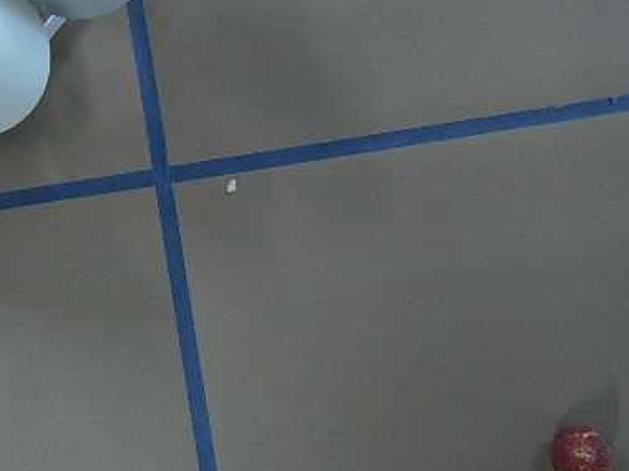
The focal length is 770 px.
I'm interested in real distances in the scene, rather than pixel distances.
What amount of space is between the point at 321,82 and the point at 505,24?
112 mm

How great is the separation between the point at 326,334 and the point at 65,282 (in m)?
0.151

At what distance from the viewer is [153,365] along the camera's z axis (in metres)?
0.436

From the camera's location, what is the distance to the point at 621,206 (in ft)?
1.479

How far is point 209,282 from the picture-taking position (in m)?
0.440

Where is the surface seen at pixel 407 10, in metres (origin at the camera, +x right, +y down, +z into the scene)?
(0.054, -0.130, 0.452)

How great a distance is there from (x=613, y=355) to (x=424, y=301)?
0.114 m

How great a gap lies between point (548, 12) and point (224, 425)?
0.303 meters

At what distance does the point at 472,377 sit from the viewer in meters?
0.442

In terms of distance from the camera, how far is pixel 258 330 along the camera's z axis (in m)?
0.439

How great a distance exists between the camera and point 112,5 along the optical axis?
367mm

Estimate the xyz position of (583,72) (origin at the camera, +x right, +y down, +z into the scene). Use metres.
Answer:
(0.156, -0.095, 0.454)

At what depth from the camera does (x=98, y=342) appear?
0.436 metres

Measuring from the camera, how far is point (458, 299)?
1.458 ft

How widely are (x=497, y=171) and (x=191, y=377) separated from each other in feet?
0.694

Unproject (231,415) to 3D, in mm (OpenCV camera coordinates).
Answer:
(-47, 103, 436)

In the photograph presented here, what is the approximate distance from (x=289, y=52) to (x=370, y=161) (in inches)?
3.10

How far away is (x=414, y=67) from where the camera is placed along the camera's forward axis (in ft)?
1.479
